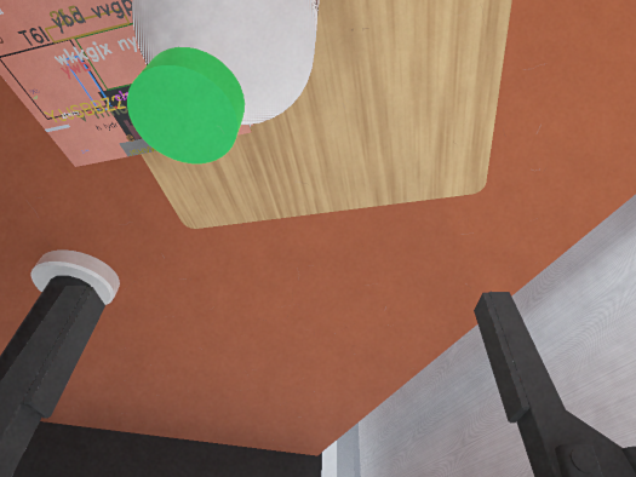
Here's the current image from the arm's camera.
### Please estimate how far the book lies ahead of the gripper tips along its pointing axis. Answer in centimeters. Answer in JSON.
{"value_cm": 21.8}

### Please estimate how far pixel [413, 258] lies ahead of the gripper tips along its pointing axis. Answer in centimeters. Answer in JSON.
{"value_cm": 22.9}

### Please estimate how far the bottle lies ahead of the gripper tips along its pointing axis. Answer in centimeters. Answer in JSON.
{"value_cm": 6.6}

